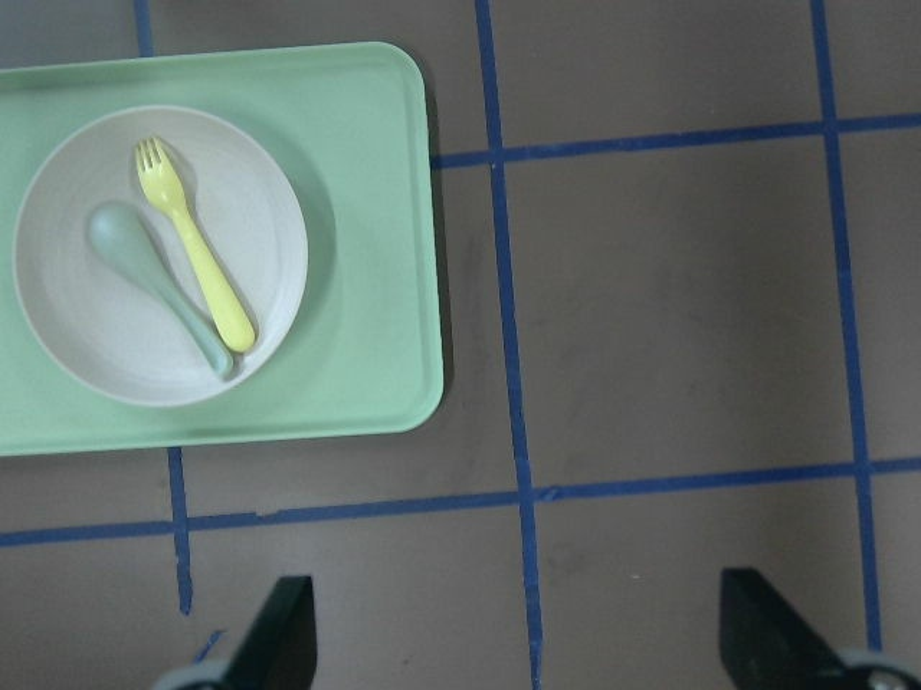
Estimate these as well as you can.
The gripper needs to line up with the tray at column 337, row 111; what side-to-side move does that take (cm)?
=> Left 10.3 centimetres.
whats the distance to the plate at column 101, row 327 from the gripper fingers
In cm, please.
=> 41.9 centimetres.
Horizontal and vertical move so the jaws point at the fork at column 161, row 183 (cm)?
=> Left 22.2 centimetres; up 13.9 centimetres.
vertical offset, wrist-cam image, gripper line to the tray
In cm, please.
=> Up 19.0 centimetres.
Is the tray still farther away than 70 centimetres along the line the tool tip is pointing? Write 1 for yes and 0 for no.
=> 0
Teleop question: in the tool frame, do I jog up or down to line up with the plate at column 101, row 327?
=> Up.
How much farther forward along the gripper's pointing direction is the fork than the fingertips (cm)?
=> 31.1 centimetres.
